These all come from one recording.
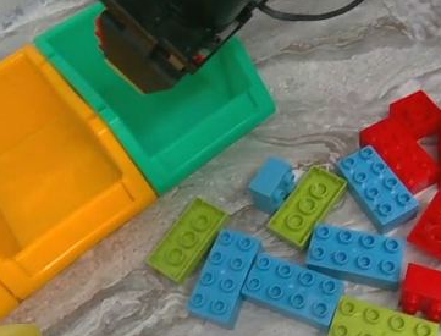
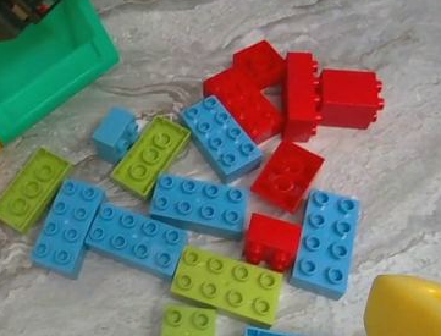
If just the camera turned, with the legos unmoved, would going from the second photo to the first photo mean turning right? No
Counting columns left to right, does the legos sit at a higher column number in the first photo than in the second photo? Yes
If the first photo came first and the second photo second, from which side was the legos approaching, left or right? Right
